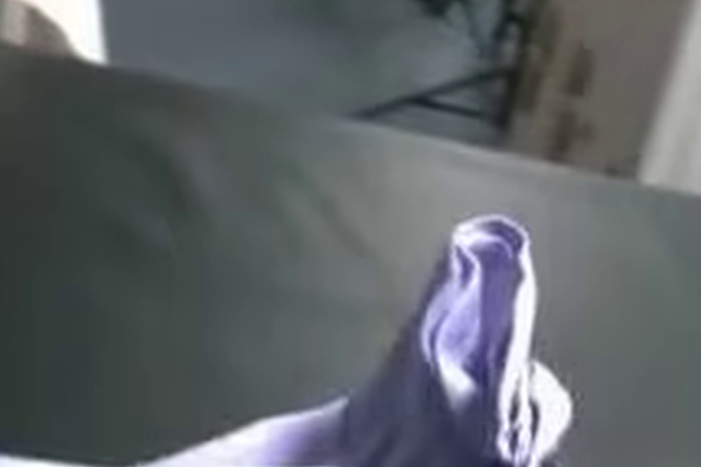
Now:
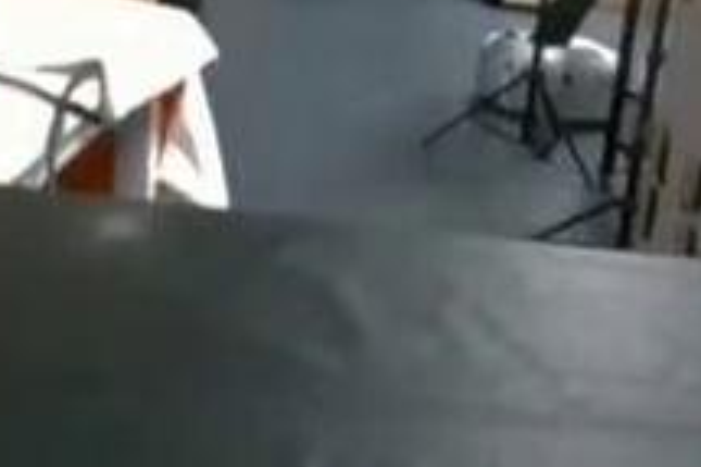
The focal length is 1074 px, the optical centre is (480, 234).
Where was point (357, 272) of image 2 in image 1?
[203, 142]
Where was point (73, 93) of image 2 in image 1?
out of view
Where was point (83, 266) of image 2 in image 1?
out of view
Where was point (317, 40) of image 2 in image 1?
out of view
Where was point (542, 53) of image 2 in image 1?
out of view
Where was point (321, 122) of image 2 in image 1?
out of view
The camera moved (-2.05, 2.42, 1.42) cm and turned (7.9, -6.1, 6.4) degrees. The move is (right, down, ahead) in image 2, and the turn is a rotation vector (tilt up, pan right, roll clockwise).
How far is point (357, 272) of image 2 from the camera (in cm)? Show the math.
In image 1: (203, 142)
Lens distortion: small
Corrected for the turn = (203, 142) rotated by (-7.9, 6.1, -6.4) degrees = (322, 315)
Disparity in y = 315 - 272 = 43 px
Pixels from centre = 315 - 234 = 81 px
Depth = (focal length * move down - pixels from centre * move ahead) / disparity = (1074 * 2.42 - 81 * 1.42) / 43 = (2599.08 - 115.02) / 43 = 2484.06 / 43 = 57.8 cm
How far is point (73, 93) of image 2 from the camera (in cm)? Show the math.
In image 1: out of view, so can't triangulate
Depth ≈ 82.6 cm
